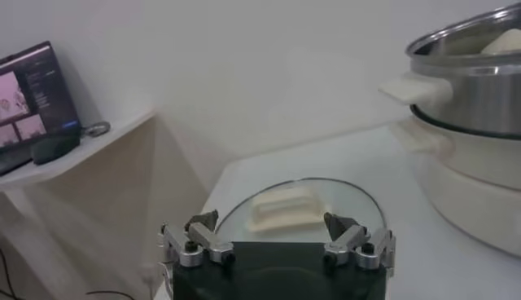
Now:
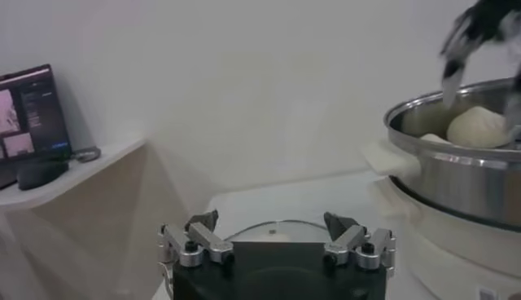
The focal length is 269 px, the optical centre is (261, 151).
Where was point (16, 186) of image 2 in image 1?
[31, 163]
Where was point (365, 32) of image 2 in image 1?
out of view
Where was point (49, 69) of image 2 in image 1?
[49, 46]
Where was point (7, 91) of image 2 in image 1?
[12, 73]
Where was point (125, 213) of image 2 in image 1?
[142, 188]
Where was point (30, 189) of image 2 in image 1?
[45, 163]
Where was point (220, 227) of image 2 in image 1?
[236, 190]
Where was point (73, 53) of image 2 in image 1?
[71, 27]
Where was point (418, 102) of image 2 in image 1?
[444, 33]
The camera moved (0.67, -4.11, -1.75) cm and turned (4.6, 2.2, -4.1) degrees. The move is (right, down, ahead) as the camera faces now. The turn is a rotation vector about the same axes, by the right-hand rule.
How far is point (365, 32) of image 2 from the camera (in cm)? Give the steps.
Same point in image 1: out of view, so can't triangulate
Depth ≈ 61.5 cm
